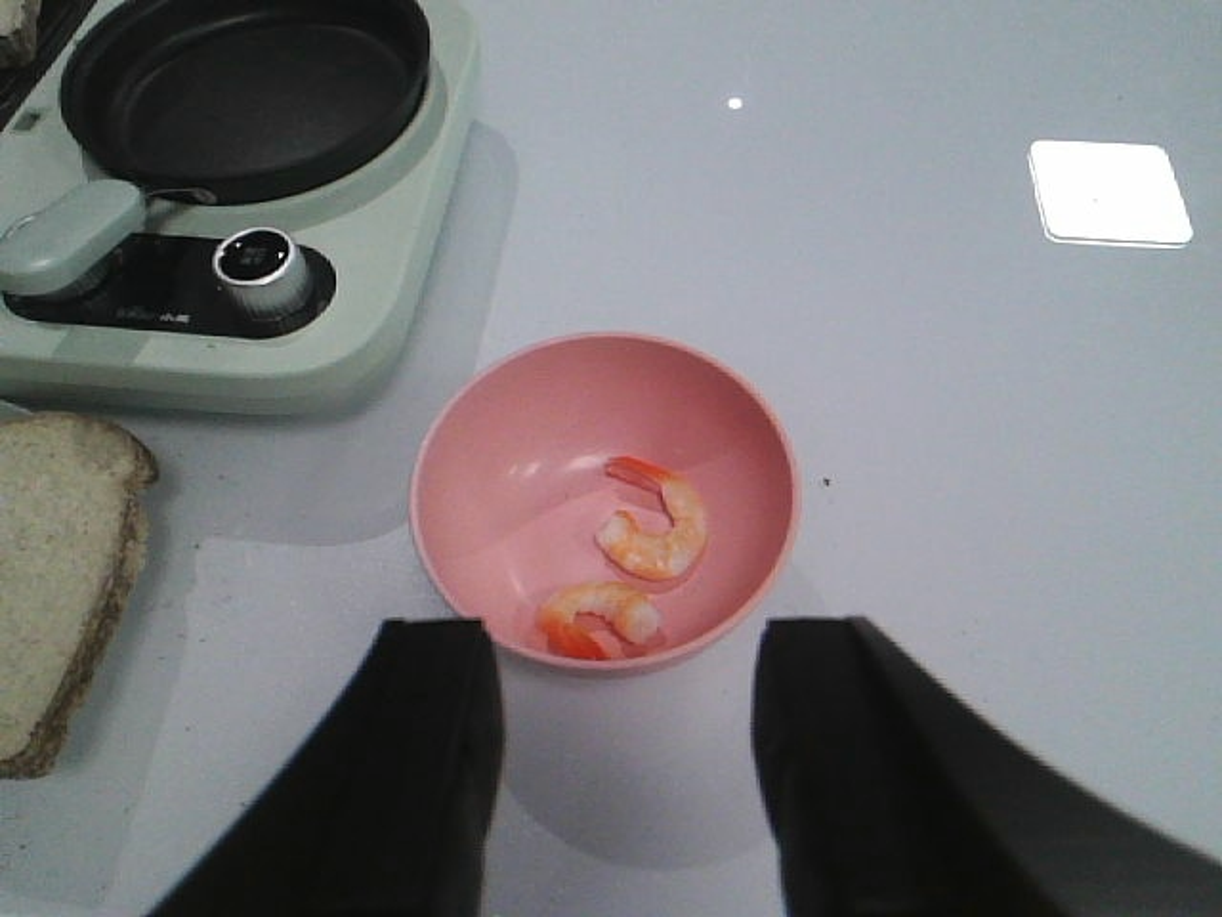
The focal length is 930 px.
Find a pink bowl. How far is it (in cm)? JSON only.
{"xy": [516, 495], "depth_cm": 36.4}
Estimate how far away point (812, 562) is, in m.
0.37
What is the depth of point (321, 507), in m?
0.39
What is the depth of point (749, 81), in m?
0.54
